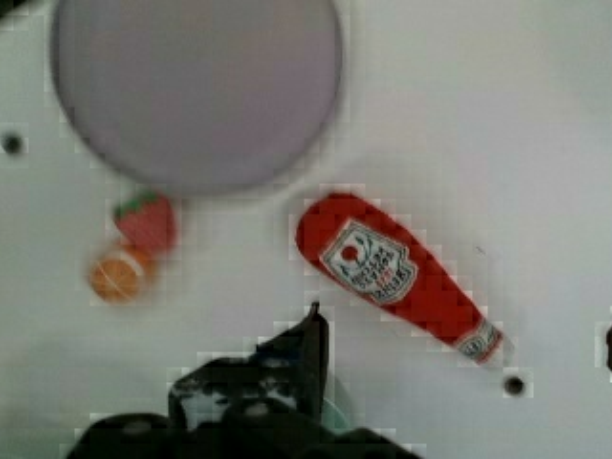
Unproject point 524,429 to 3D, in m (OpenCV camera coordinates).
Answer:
(0.175, 0.160, 0.462)

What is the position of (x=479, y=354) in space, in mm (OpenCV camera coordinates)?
(134, 97, 449)

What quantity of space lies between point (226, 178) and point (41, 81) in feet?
0.58

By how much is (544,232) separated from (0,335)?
0.45 metres

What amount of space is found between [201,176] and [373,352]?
0.648 ft

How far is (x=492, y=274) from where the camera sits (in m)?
0.47

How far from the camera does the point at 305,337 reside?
13.7 cm

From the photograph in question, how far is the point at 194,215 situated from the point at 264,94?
117 mm

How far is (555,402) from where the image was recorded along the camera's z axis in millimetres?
462

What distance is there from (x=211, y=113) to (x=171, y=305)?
161 mm

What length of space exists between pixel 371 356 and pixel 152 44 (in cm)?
29.9

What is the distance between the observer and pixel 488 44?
0.49m

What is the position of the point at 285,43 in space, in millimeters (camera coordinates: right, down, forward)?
(-15, -145, 459)

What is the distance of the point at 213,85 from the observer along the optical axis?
45.8cm

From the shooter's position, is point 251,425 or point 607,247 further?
point 607,247

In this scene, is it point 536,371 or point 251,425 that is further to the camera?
point 536,371

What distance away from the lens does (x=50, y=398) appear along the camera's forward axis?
0.49m

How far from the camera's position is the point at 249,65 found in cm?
45.8

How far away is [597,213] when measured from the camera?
47.0 cm

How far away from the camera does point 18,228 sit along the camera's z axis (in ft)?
1.65
